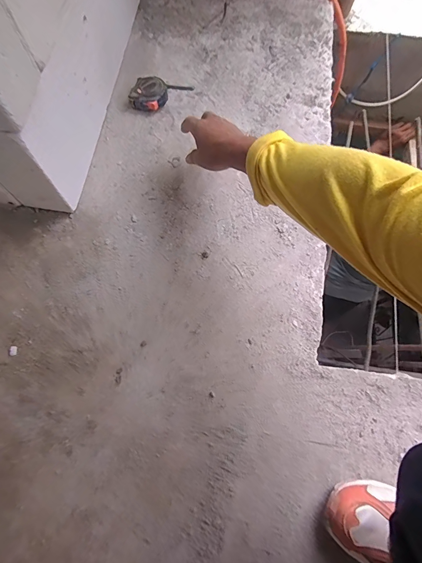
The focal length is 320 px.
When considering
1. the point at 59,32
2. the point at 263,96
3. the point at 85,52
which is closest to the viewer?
the point at 59,32

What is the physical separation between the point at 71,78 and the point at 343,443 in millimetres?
740

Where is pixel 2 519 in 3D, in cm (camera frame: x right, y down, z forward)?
(-31.3, 35.8, 47.7)

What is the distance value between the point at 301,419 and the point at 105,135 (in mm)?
652

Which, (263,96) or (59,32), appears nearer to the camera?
(59,32)

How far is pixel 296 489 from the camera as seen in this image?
1.613 feet

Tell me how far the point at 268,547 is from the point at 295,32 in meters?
1.037

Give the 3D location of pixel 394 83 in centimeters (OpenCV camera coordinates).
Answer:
(62.5, -67.4, 108.1)

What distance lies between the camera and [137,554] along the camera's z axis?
462mm

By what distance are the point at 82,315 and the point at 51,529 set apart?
0.319 meters

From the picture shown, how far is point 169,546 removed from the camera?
0.465 meters

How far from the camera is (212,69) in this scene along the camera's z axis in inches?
28.16

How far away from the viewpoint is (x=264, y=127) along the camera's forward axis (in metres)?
0.674

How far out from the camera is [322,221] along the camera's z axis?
0.318 metres

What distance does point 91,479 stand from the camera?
1.601 ft

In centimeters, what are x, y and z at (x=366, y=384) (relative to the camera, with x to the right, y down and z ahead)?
(26.1, 17.2, 53.1)

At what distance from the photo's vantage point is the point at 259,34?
0.752 meters

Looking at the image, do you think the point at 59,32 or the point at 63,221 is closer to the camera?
the point at 59,32

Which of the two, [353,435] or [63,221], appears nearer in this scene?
[353,435]

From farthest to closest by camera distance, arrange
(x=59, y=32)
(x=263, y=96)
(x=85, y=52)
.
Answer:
(x=263, y=96) → (x=85, y=52) → (x=59, y=32)

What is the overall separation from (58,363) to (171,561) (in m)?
0.341

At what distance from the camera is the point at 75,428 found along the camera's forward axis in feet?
1.677

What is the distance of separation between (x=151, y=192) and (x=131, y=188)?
0.040 metres
